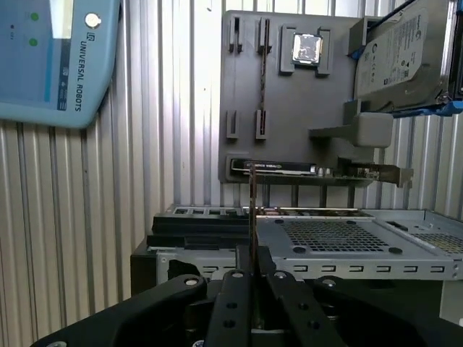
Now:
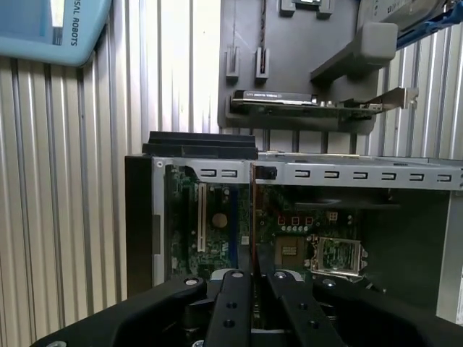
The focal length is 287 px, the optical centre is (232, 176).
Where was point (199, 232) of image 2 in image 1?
hidden
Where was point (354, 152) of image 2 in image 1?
[352, 205]
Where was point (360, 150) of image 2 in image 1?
[358, 203]
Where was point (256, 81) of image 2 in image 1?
[256, 140]
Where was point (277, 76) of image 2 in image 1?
[276, 135]
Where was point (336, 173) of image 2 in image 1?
[333, 267]
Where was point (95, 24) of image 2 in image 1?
[98, 89]
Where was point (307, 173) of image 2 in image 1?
[305, 267]
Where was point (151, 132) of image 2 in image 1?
[155, 218]
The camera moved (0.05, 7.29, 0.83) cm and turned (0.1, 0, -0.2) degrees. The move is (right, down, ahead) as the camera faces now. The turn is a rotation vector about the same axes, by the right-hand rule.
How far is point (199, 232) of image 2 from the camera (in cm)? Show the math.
In image 1: hidden, so can't triangulate
Estimated depth ≈ 36.0 cm
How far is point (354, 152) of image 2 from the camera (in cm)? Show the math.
In image 1: (352, 205)
Lens distortion: small
With the camera's turn undone = (352, 205) rotated by (-0.1, 0, 0.2) degrees = (352, 206)
Shift in y = 206 − 152 = 54 px
Pixels from centre = 206 − 176 = 30 px
Depth = (focal length × move down − pixels from centre × move ahead) / shift = (287 × 7.29 − 30 × 0.83) / 54 = (2092.23 − 24.9) / 54 = 2067.33 / 54 = 38.3 cm
